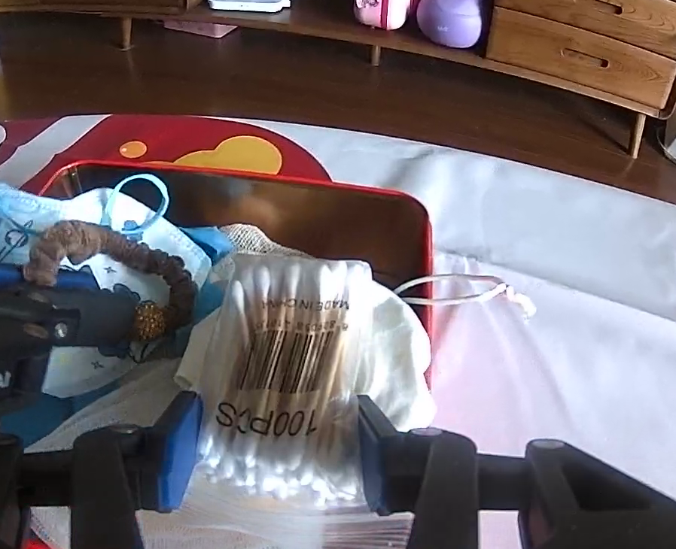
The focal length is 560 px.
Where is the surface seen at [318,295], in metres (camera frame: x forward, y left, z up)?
(0.146, 0.005, -0.005)

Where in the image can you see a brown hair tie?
[108, 274]

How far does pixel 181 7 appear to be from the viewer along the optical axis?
1.439 m

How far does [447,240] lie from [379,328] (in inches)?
7.21

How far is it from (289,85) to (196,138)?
3.798 ft

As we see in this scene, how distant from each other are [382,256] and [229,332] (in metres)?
0.136

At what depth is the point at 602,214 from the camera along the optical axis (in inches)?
13.87

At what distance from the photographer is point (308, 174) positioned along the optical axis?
0.361 metres

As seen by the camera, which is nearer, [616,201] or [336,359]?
[336,359]

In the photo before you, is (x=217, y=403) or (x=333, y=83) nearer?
(x=217, y=403)

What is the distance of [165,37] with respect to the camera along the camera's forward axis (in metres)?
1.668

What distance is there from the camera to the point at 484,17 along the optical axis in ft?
4.193

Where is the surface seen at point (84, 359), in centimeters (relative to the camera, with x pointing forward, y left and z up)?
(18.6, 9.1, -3.1)

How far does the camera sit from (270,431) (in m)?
0.129

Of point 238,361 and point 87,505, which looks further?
point 238,361

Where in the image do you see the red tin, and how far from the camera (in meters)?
(422,247), 0.232 meters

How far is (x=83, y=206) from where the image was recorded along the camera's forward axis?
210mm

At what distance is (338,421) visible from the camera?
0.428 ft

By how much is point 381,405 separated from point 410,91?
1452mm
